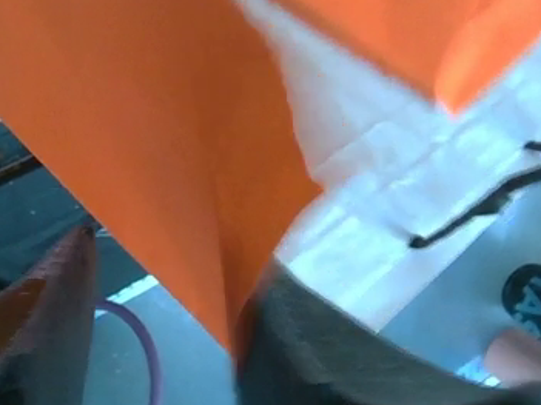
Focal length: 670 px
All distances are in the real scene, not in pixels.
need distance the spot at pixel 51,217 to the spot at pixel 316,324
Reply in plain English.
The spot at pixel 51,217 and the spot at pixel 316,324 are 35.4 cm apart.
Distance between the spot at pixel 473,31 and the spot at pixel 449,6 please
Reply in plain English.
The distance of the spot at pixel 473,31 from the spot at pixel 449,6 is about 0.4 cm.
Where along the depth axis is the spot at pixel 473,31, counting from the camera? Reply in plain English.
The spot at pixel 473,31 sits 8.2 cm from the camera.
I'd like to know which is nearer the camera: the spot at pixel 104,270 or the spot at pixel 512,11. Reply in plain English.
When the spot at pixel 104,270 and the spot at pixel 512,11 are compared by distance to the camera, the closer is the spot at pixel 512,11.
Next: the spot at pixel 51,217 or the spot at pixel 316,324, which is closer to the camera? Reply in plain English.
Between the spot at pixel 51,217 and the spot at pixel 316,324, the one that comes first in depth is the spot at pixel 316,324.
